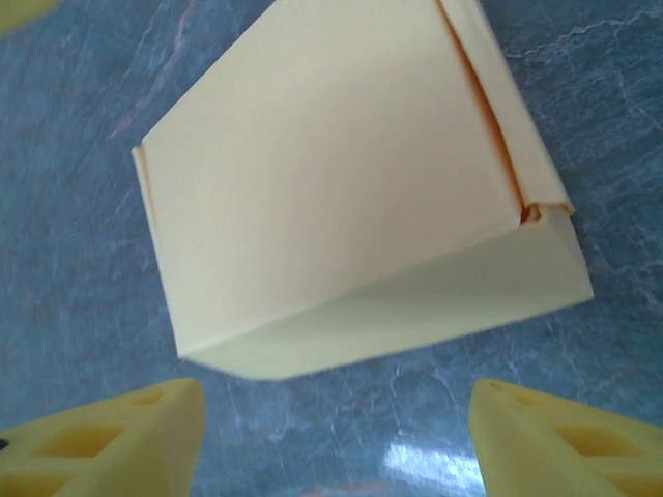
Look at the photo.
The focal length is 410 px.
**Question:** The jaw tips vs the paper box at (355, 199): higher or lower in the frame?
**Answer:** lower

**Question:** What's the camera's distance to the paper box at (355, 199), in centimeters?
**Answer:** 11.4

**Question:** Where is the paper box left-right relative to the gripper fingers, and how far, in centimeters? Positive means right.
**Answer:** 0.5

